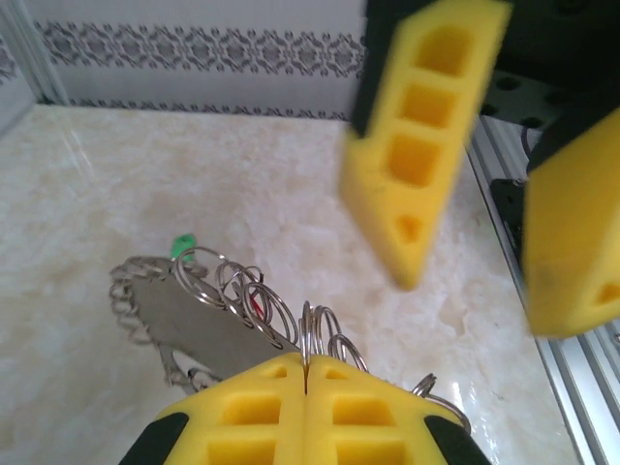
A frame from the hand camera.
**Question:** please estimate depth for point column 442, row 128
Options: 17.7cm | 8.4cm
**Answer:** 8.4cm

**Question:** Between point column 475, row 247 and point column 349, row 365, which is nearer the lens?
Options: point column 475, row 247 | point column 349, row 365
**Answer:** point column 349, row 365

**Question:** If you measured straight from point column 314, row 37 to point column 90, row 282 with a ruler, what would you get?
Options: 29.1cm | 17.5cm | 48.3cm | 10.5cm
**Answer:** 48.3cm

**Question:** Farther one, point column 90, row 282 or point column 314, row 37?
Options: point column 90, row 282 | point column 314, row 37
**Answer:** point column 314, row 37

